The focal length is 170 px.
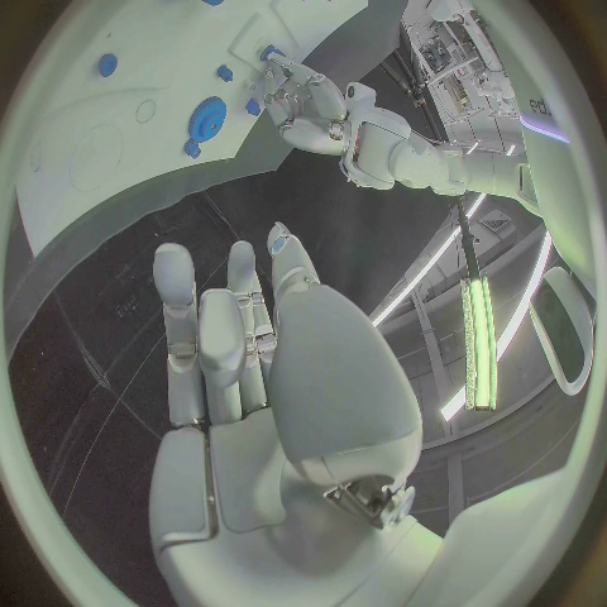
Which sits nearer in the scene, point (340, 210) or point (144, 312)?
point (144, 312)

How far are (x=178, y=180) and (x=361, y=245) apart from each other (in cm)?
112.9

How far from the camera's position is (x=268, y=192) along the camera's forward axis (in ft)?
2.89

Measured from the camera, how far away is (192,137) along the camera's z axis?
167mm

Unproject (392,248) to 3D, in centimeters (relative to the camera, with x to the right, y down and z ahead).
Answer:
(72.4, -33.2, 116.1)

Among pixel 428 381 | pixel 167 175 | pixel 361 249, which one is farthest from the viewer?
pixel 428 381

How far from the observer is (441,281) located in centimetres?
246.3

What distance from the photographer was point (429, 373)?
2.12 m

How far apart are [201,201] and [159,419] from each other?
830mm

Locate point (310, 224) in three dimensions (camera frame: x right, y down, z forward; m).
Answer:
(0.079, -0.390, 1.016)

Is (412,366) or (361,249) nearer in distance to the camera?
(361,249)

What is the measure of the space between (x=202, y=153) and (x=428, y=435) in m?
2.83

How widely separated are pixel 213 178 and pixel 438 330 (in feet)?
10.21

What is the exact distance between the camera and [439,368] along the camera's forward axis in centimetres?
156.4

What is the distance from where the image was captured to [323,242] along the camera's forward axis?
3.564 ft

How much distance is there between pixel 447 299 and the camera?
2.31 metres

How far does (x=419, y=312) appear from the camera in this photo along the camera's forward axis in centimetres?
231.5

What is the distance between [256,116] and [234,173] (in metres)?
0.17

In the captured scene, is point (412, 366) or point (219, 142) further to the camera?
point (412, 366)

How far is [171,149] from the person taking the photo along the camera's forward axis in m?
0.16

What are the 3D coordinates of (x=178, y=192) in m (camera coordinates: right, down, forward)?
(-0.225, -0.167, 0.252)

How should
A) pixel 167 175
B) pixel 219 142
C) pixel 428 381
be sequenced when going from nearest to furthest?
pixel 167 175 < pixel 219 142 < pixel 428 381

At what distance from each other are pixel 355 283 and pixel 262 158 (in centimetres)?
99.6
